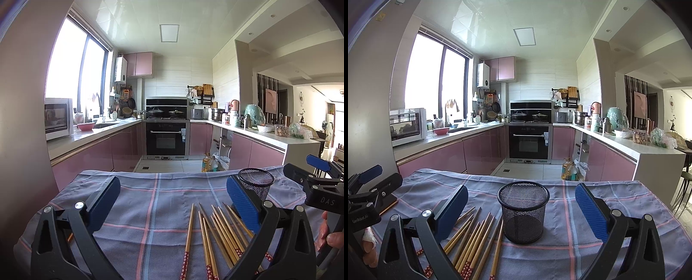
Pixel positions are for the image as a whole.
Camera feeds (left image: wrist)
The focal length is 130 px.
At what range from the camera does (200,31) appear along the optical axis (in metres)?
1.557

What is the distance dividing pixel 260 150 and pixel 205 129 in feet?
5.257

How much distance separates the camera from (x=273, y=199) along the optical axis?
0.263m

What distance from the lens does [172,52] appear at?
8.162ft

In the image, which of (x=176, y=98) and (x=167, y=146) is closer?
(x=167, y=146)

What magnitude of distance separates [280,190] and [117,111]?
99.77 inches

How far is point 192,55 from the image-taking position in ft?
8.404

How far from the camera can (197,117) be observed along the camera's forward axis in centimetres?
256.3

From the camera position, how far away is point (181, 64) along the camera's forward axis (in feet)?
8.955

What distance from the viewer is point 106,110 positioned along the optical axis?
2.098 metres

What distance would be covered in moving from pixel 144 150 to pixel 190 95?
154.5 centimetres

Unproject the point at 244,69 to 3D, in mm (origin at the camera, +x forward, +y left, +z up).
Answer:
(1632, -1115, 1091)

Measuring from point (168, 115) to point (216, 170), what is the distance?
1.425 m

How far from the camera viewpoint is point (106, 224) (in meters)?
0.203

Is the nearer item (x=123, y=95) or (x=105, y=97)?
(x=105, y=97)

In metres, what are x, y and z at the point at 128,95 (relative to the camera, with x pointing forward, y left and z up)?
(2.632, 0.970, 0.954)

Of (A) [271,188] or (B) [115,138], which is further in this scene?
(B) [115,138]

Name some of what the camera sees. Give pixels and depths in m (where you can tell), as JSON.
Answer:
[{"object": "chopsticks", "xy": [220, 245], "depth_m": 0.166}, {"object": "blue-grey checked cloth", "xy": [137, 243], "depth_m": 0.171}, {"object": "desk", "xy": [150, 193], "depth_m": 0.335}, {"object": "black mesh holder", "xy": [255, 183]}]
